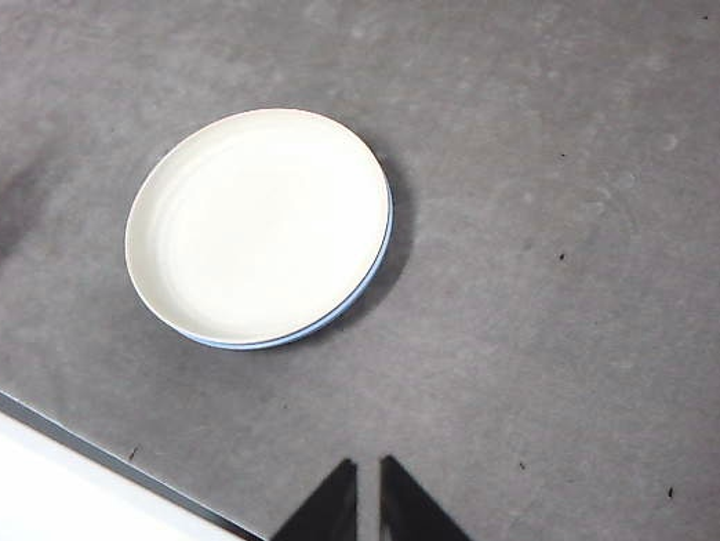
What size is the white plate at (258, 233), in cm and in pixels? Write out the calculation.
Real size ≈ 20.1 cm
Opposite edges: (137, 290), (380, 168)
Apparent size = √((380 − 137)² + (290 − 168)²) = 272 px
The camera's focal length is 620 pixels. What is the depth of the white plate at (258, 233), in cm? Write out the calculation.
Depth = focal length × real size ÷ apparent size = 620 × 20.1 ÷ 272 = 45.8 cm
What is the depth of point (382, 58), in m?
0.55
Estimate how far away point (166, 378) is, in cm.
46.5
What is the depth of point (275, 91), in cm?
56.8
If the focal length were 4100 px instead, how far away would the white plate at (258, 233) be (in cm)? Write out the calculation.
Depth = focal length × real size ÷ apparent size = 4100 × 20.1 ÷ 272 = 303.0 cm
